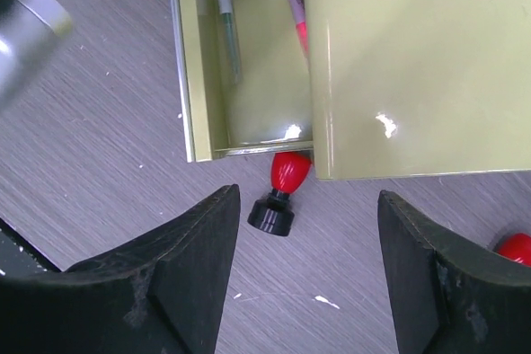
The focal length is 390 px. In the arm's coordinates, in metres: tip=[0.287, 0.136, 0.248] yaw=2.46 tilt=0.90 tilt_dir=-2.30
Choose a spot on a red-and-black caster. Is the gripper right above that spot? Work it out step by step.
Red-and-black caster: pixel (270, 216)
Where the gripper would land: (297, 175)
Error right in the picture ~ -0.024 m
Error up in the picture ~ -0.037 m
Picture right, in the arm's axes = (cos(yaw), sin(yaw)) = (cos(2.46), sin(2.46)) = (-0.777, 0.630)
Picture up, in the arm's axes = (-sin(yaw), cos(yaw)) = (-0.630, -0.777)
Move = error right * picture right + error up * picture up = -0.024 * (-0.777, 0.630) + (-0.037) * (-0.630, -0.777) = (0.042, 0.014) m
Goal = tip + move = (0.287, 0.136) + (0.042, 0.014) = (0.329, 0.150) m
Distance to move = sqrt(0.042**2 + 0.014**2) = 0.044 m
Lined up (within 0.02 m)? 0.044 >= 0.02, so no
